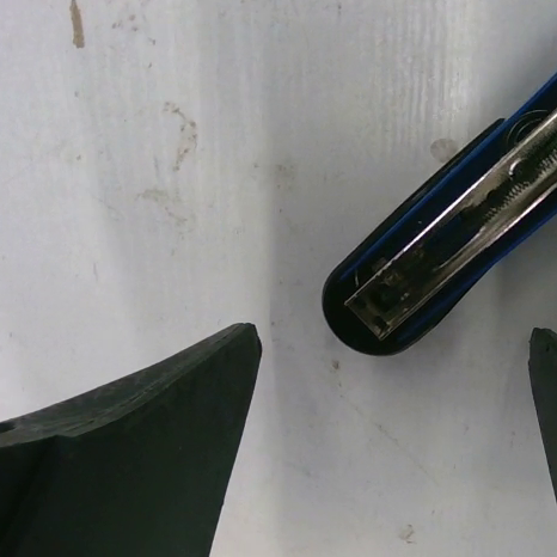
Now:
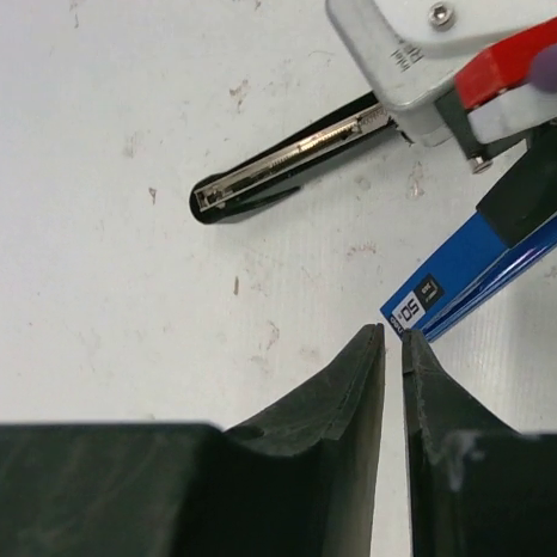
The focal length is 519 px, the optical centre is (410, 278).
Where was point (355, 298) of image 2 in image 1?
[376, 29]
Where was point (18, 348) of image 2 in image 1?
out of view
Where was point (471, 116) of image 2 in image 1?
moved
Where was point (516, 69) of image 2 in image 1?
moved
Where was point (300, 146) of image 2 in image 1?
out of view
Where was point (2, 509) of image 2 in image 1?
on the gripper
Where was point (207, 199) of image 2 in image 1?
out of view
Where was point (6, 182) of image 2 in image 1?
out of view
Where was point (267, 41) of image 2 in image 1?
out of view
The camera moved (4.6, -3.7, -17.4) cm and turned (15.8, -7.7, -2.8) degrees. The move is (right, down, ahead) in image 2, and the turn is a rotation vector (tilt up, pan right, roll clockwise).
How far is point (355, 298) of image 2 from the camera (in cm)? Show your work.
Match in image 1: (376, 29)
Lens distortion: small
With the camera's turn undone = (376, 29) rotated by (-15.8, 7.7, 2.8) degrees = (454, 188)
Shift in y = 188 - 298 = -110 px
Pixels from centre = 188 - 278 = -90 px
Depth = (focal length * move down - pixels from centre * move ahead) / shift = (519 * (-3.7) - (-90) * (-17.4)) / (-110) = (-1920.3 - 1566) / (-110) = -3486.3 / (-110) = 31.7 cm
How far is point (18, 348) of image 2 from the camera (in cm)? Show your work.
Match in image 1: out of view, so can't triangulate
Depth ~ 41.5 cm
